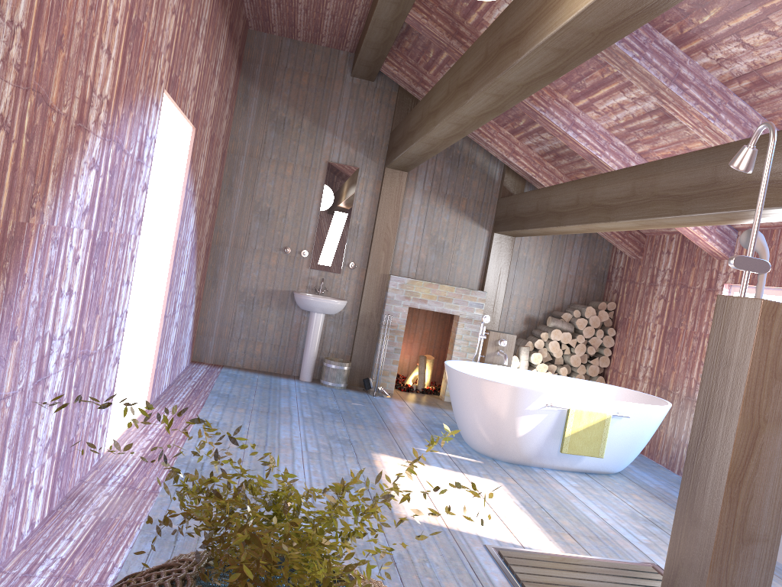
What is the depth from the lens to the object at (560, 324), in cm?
764.7
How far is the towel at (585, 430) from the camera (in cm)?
522.9
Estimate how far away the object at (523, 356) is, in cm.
752.8
